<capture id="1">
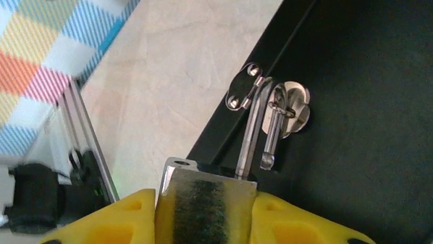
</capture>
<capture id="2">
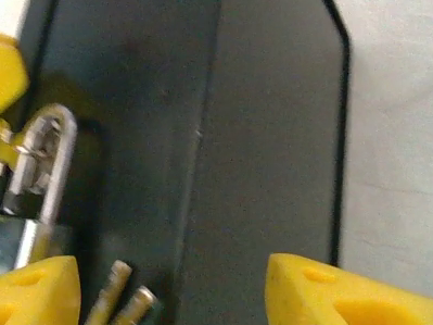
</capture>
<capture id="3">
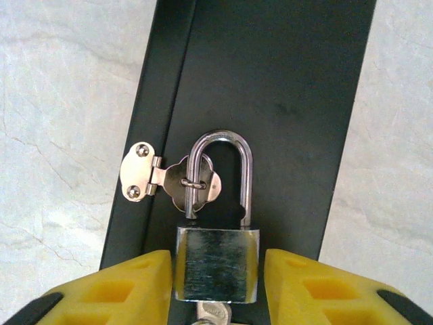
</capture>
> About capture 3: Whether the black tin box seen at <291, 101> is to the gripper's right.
yes
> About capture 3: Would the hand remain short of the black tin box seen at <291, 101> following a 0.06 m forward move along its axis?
no
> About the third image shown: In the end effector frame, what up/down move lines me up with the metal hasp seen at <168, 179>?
Shift 0.021 m up to line up.
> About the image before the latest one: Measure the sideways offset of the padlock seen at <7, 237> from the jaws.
Roughly 0.045 m left.
